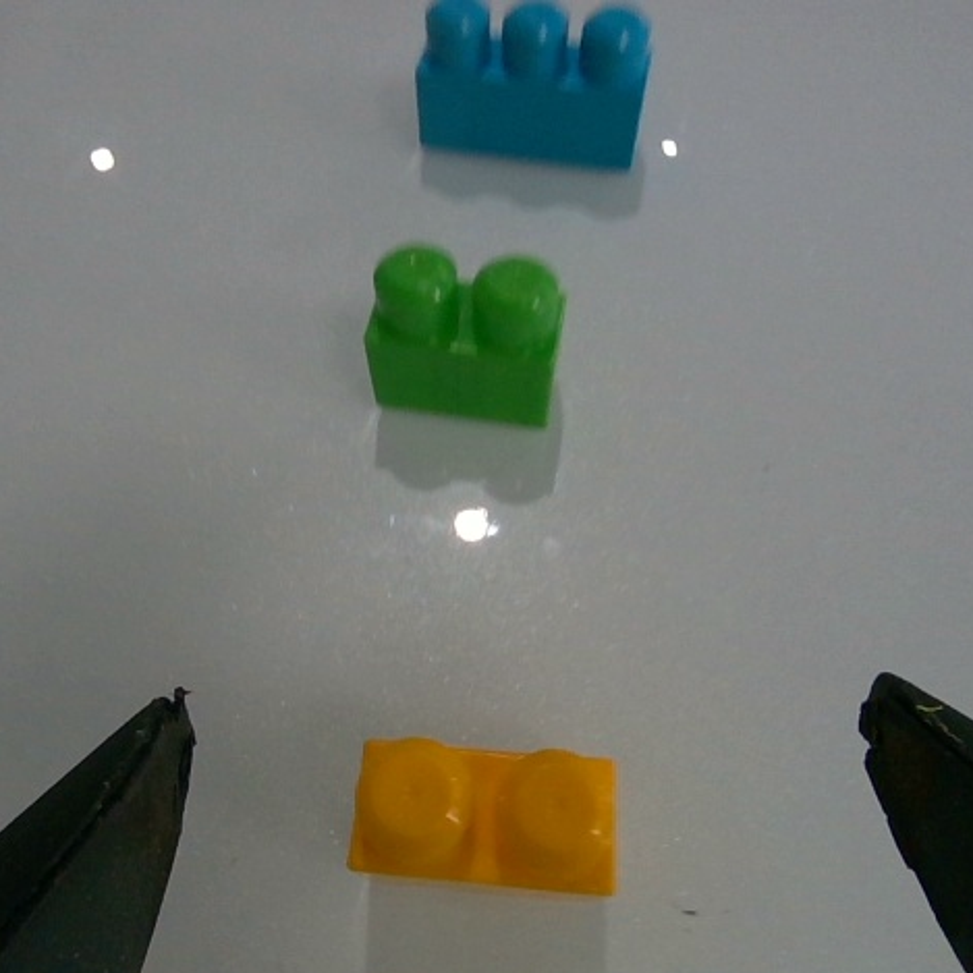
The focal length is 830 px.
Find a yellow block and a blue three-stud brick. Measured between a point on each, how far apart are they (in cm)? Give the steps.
Yellow block: at (486, 820), depth: about 19.0 cm
Blue three-stud brick: at (534, 86), depth: about 33.8 cm
Difference in the image plane: about 24.7 cm
Depth difference = 33.8 - 19.0 = 14.8 cm
Distance = sqrt(difference in the image plane^2 + depth difference^2) = sqrt(24.7^2 + 14.8^2) = 28.8 cm
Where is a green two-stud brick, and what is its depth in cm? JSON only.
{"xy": [465, 339], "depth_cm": 27.1}
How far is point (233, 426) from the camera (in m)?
0.311
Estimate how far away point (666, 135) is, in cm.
37.5
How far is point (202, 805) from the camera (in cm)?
24.7
